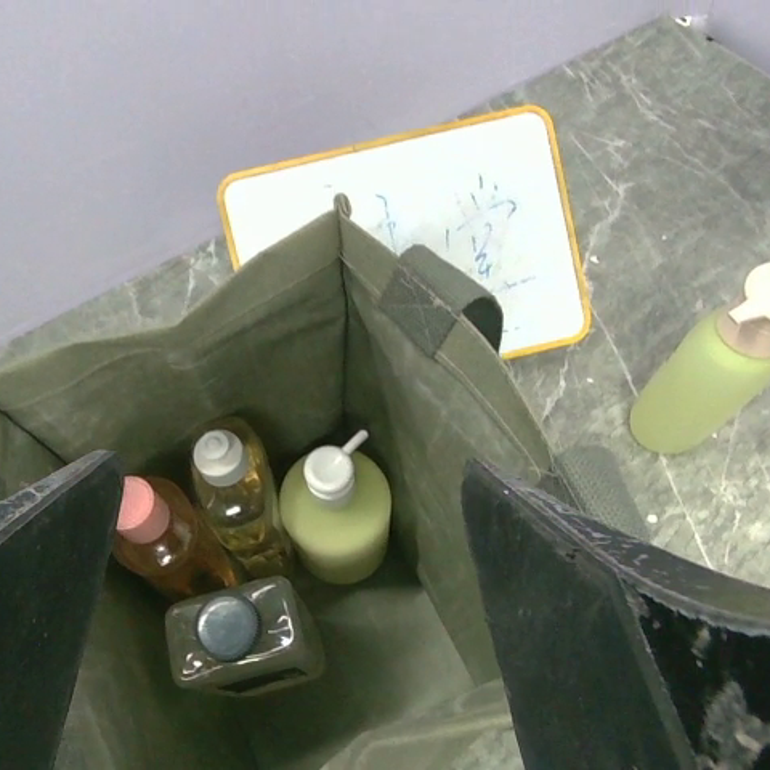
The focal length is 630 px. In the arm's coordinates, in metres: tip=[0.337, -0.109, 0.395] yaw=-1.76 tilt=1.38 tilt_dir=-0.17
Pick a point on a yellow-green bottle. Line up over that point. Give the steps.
Yellow-green bottle: pixel (740, 345)
Where the gripper would land: (355, 657)
Error right in the picture ≈ 0.264 m
Error up in the picture ≈ 0.173 m
Picture right, in the arm's axes = (cos(yaw), sin(yaw)) = (cos(-1.76), sin(-1.76)) = (-0.188, -0.982)
Picture up, in the arm's axes = (-sin(yaw), cos(yaw)) = (0.982, -0.188)
Move = error right × picture right + error up × picture up = 0.264 × (-0.188, -0.982) + 0.173 × (0.982, -0.188) = (0.120, -0.292) m
New position = tip + move = (0.337, -0.109) + (0.120, -0.292) = (0.457, -0.401) m
Distance to move = √(0.120² + (-0.292)²) = 0.316 m
Lined up already (within 0.02 m)? 0.316 ≥ 0.02, so no
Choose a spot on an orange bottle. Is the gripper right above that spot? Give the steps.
Orange bottle: pixel (162, 544)
Where the gripper would land: (355, 657)
Error right in the picture ≈ -0.104 m
Error up in the picture ≈ 0.042 m
Picture right, in the arm's axes = (cos(yaw), sin(yaw)) = (cos(-1.76), sin(-1.76)) = (-0.188, -0.982)
Picture up, in the arm's axes = (-sin(yaw), cos(yaw)) = (0.982, -0.188)
Move = error right × picture right + error up × picture up = -0.104 × (-0.188, -0.982) + 0.042 × (0.982, -0.188) = (0.061, 0.094) m
New position = tip + move = (0.337, -0.109) + (0.061, 0.094) = (0.398, -0.015) m
Distance to move = √(0.061² + 0.094²) = 0.112 m
Lined up (within 0.02 m)? 0.112 ≥ 0.02, so no
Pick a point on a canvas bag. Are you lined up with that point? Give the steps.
Canvas bag: pixel (334, 337)
Where the gripper would land: (355, 657)
Error right in the picture ≈ -0.001 m
Error up in the picture ≈ 0.163 m
Picture right, in the arm's axes = (cos(yaw), sin(yaw)) = (cos(-1.76), sin(-1.76)) = (-0.188, -0.982)
Picture up, in the arm's axes = (-sin(yaw), cos(yaw)) = (0.982, -0.188)
Move = error right × picture right + error up × picture up = -0.001 × (-0.188, -0.982) + 0.163 × (0.982, -0.188) = (0.160, -0.030) m
New position = tip + move = (0.337, -0.109) + (0.160, -0.030) = (0.497, -0.139) m
Distance to move = √(0.160² + (-0.030)²) = 0.163 m
Lined up (within 0.02 m)? 0.163 ≥ 0.02, so no
